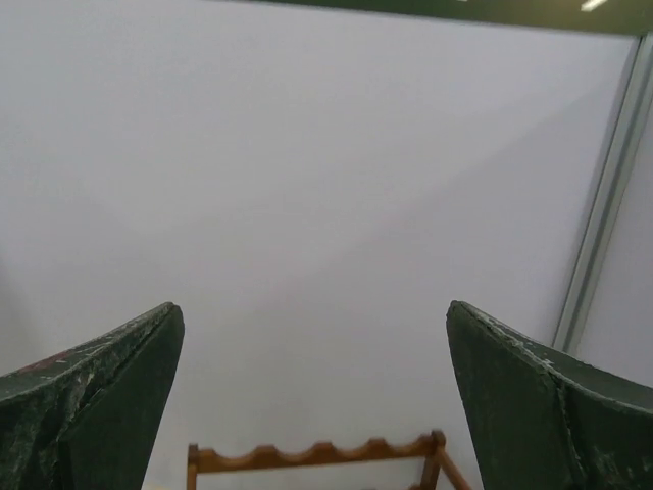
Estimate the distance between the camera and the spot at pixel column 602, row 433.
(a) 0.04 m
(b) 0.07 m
b
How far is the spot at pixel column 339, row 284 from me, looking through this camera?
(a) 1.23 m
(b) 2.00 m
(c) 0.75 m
c
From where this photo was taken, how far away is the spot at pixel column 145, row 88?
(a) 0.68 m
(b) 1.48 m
a
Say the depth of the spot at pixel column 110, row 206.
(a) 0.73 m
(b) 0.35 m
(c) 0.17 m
a
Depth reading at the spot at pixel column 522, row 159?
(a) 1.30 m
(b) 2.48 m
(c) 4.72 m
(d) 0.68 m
d
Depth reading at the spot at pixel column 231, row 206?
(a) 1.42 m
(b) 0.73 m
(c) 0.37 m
b
